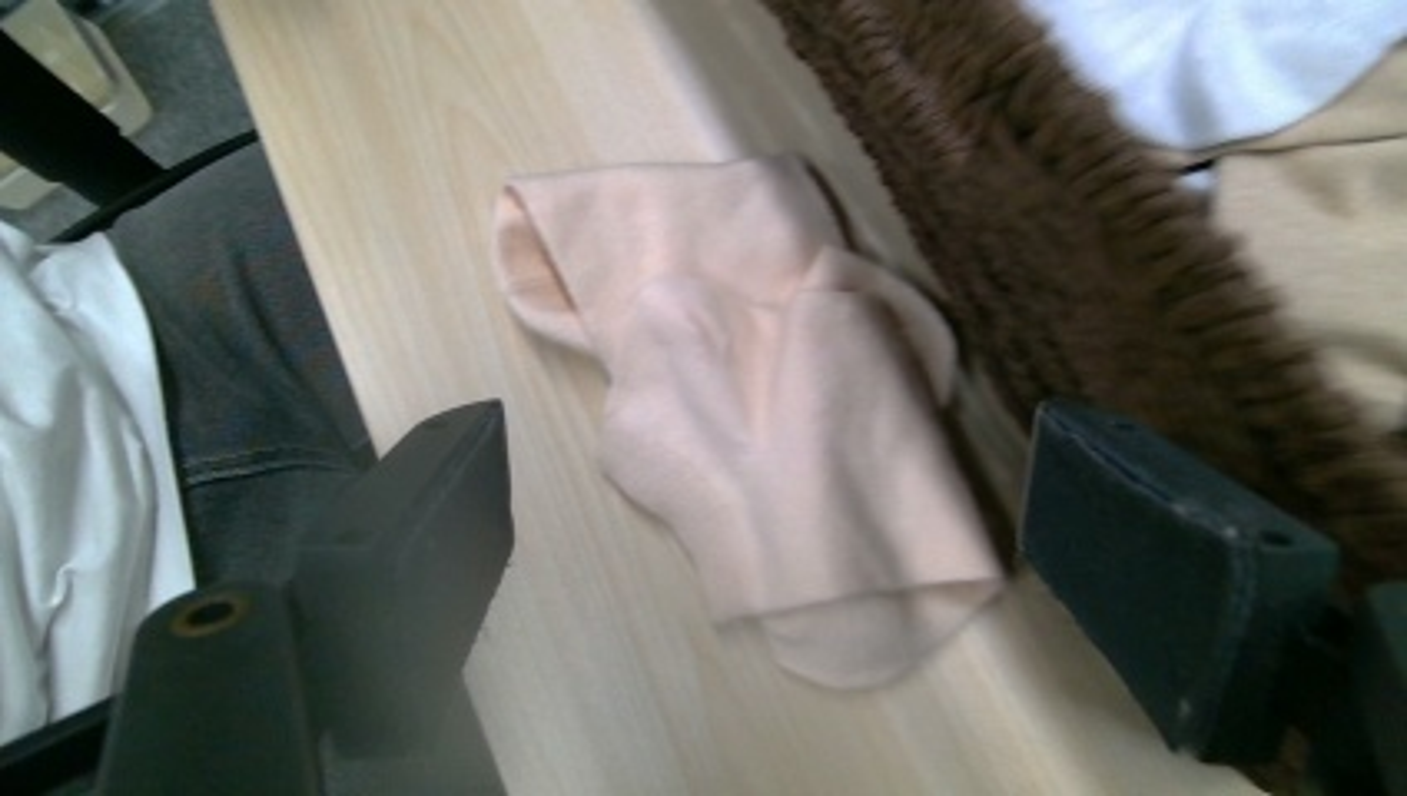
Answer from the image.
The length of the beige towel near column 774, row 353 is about 0.157 m.
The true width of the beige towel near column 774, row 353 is 0.102 m.
